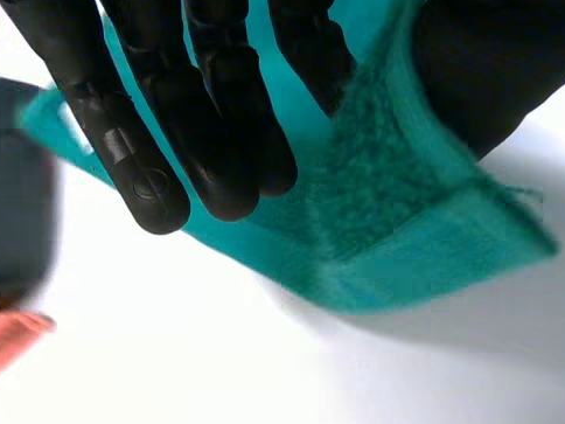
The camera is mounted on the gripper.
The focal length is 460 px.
* **depth to point 46,158 (inches):** 14
* **camera range to point 248,415 (inches):** 7
* **point 147,279 camera range (inches):** 10
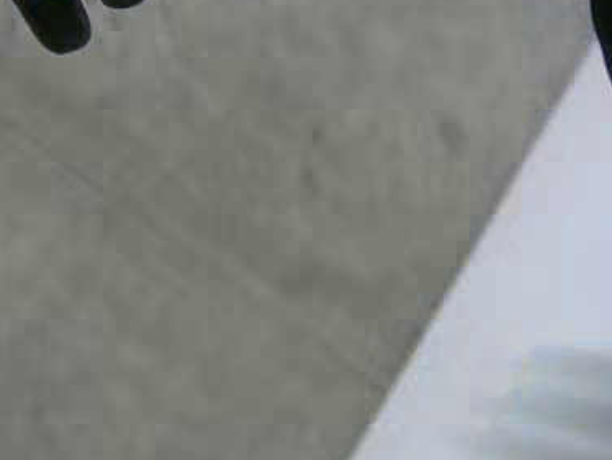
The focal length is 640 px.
* **depth to point 81,182 (inches):** 19
* **camera range to point 290,110 (inches):** 21
* **point 259,46 camera range (inches):** 21
